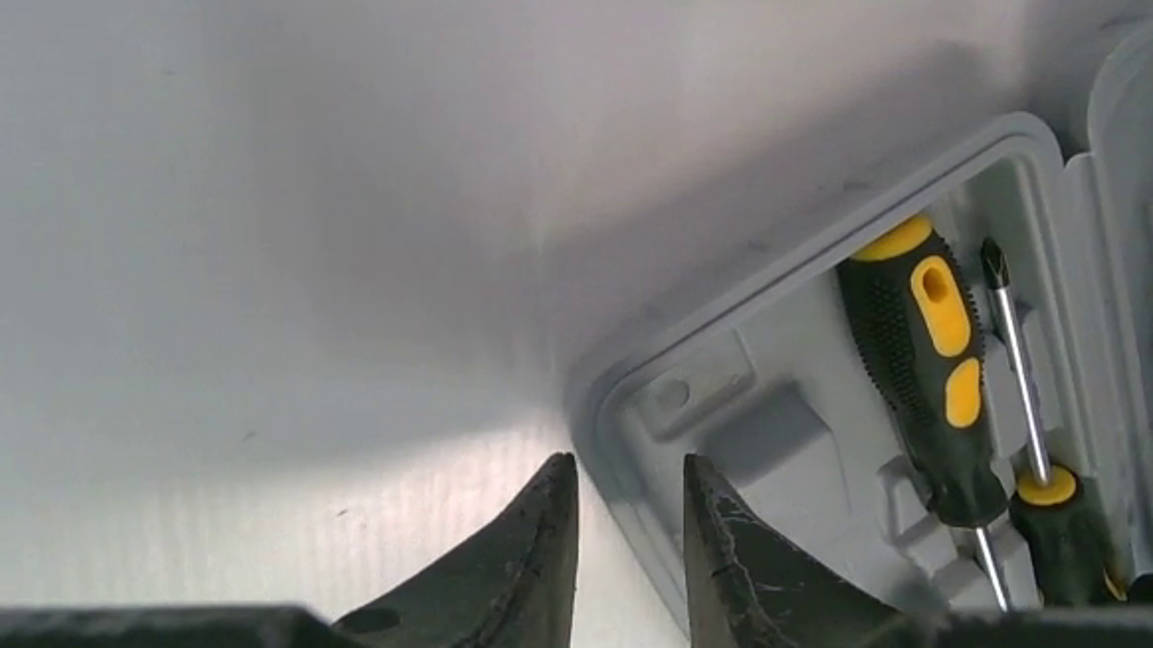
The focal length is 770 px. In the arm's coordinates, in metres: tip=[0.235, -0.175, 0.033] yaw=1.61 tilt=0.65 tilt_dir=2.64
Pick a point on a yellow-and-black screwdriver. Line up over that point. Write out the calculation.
Yellow-and-black screwdriver: pixel (908, 306)
Spot straight below the gripper: (590, 430)
Offset right in the image ≈ 0.063 m
Offset up in the image ≈ 0.028 m
Image right, in the arm's axes = (cos(yaw), sin(yaw)) = (cos(1.61), sin(1.61)) = (-0.039, 0.999)
Image up, in the arm's axes = (-sin(yaw), cos(yaw)) = (-0.999, -0.039)
Move = offset right * image right + offset up * image up = 0.063 * (-0.039, 0.999) + 0.028 * (-0.999, -0.039) = (-0.030, 0.062) m
Goal = tip + move = (0.235, -0.175) + (-0.030, 0.062) = (0.205, -0.113) m
Distance to move = sqrt((-0.030)^2 + 0.062^2) = 0.069 m
Lined up to begin with (within 0.02 m)? 0.069 >= 0.02, so no
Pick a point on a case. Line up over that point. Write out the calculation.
Case: pixel (1130, 218)
Spot straight below the gripper: (590, 430)
Offset right in the image ≈ 0.144 m
Offset up in the image ≈ 0.039 m
Image right, in the arm's axes = (cos(yaw), sin(yaw)) = (cos(1.61), sin(1.61)) = (-0.039, 0.999)
Image up, in the arm's axes = (-sin(yaw), cos(yaw)) = (-0.999, -0.039)
Move = offset right * image right + offset up * image up = 0.144 * (-0.039, 0.999) + 0.039 * (-0.999, -0.039) = (-0.045, 0.142) m
Goal = tip + move = (0.235, -0.175) + (-0.045, 0.142) = (0.190, -0.033) m
Distance to move = sqrt((-0.045)^2 + 0.142^2) = 0.149 m
Lined up to begin with (within 0.02 m)? 0.149 >= 0.02, so no
